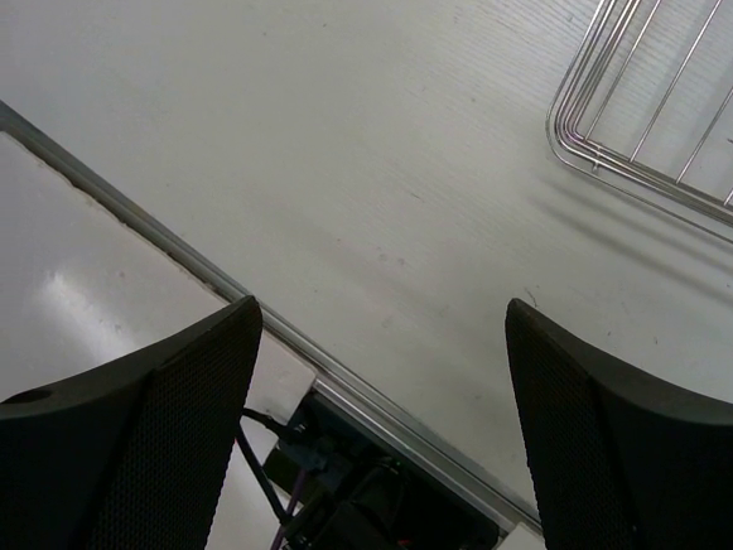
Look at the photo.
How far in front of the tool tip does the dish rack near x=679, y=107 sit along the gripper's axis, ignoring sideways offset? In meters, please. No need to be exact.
0.19
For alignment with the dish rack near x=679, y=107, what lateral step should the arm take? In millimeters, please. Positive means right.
+181
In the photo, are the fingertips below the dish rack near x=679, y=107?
yes
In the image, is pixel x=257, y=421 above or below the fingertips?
below
